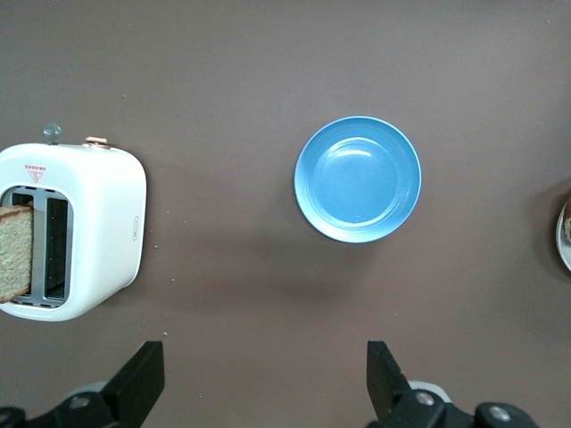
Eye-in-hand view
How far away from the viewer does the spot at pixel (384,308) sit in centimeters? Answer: From the lens, the spot at pixel (384,308) is about 59.9 cm away.
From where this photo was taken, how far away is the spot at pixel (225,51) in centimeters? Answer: The camera depth at the spot at pixel (225,51) is 53.8 cm.
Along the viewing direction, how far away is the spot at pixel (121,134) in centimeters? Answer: The depth of the spot at pixel (121,134) is 55.7 cm.
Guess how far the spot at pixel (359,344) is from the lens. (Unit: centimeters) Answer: In camera coordinates, the spot at pixel (359,344) has a depth of 60.9 cm.
